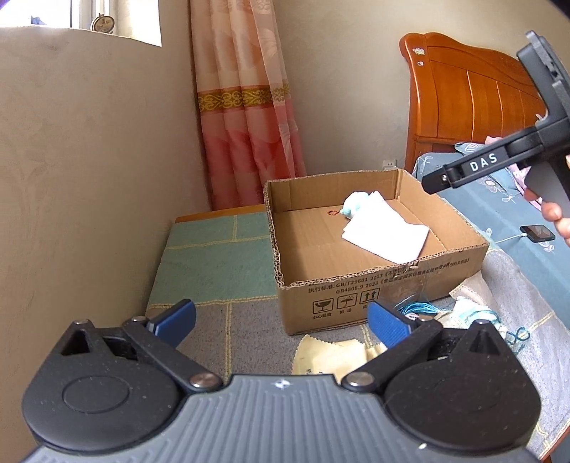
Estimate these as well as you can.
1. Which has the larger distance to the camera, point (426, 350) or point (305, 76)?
point (305, 76)
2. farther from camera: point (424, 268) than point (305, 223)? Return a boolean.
false
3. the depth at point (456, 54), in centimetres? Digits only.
87.3
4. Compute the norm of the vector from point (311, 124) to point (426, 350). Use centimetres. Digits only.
123.5
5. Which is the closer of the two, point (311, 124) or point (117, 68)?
point (117, 68)
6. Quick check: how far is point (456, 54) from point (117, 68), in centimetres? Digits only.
144.9
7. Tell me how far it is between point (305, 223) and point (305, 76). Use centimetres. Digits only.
93.9
